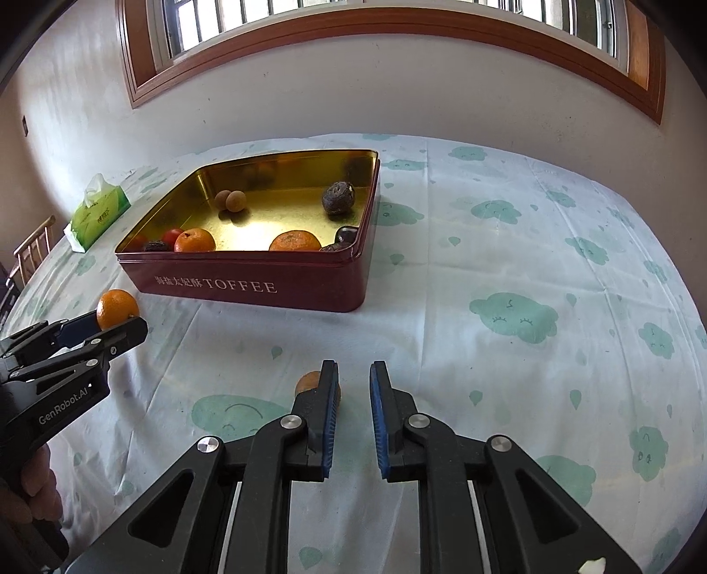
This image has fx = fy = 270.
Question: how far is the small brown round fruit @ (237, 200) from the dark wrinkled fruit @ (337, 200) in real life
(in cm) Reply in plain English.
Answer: I get 11.9 centimetres.

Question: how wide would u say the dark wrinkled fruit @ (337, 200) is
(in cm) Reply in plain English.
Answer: That'd be about 3.3 centimetres.

